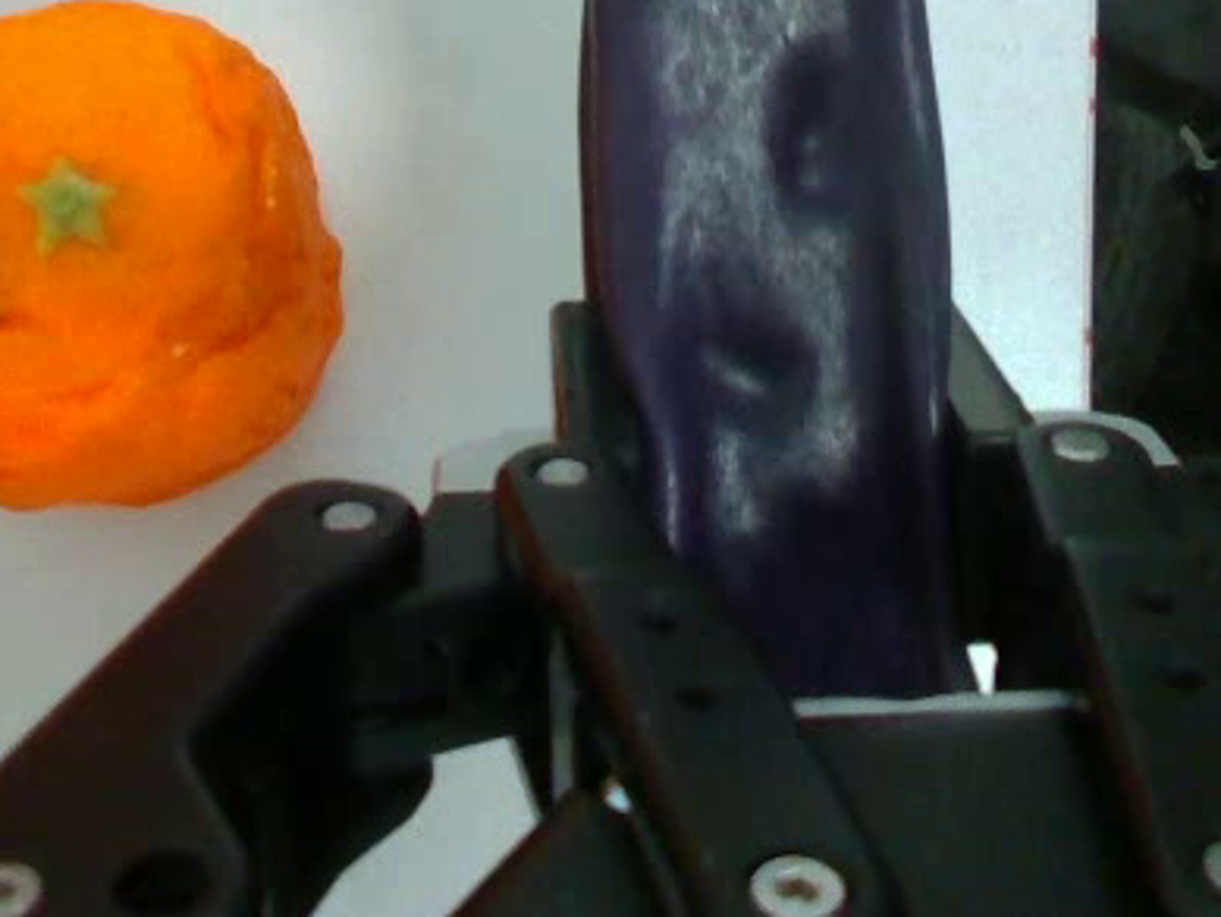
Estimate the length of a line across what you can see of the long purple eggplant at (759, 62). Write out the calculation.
Physical size ≈ 3.2 cm
Edge pixels: (583, 72), (928, 53)
Apparent size = √((928 - 583)² + (72 - 53)²) = 346 px
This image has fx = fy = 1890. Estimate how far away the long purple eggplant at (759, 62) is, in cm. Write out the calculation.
Depth = focal length × physical size / apparent size = 1890 × 3.2 / 346 = 17.5 cm
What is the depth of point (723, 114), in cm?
17.2
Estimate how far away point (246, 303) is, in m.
0.208
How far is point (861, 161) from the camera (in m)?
0.171
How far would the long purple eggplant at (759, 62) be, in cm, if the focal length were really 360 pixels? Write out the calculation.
Depth = focal length × physical size / apparent size = 360 × 3.2 / 346 = 3.3 cm
